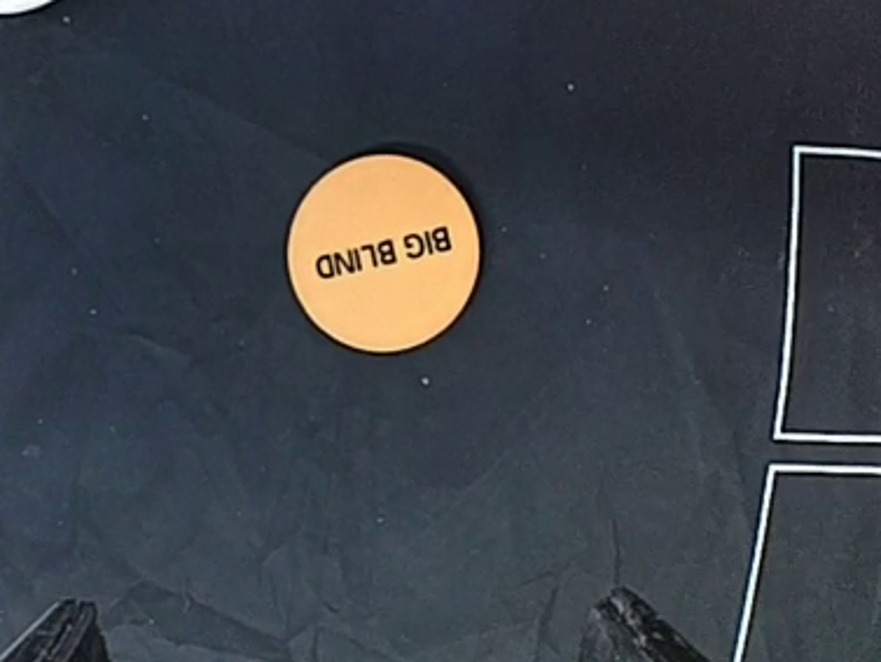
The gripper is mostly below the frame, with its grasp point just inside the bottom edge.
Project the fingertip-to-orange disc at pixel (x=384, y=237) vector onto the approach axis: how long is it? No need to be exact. 12 cm in the pointing direction.
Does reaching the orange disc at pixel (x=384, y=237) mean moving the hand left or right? Right, no doubt.
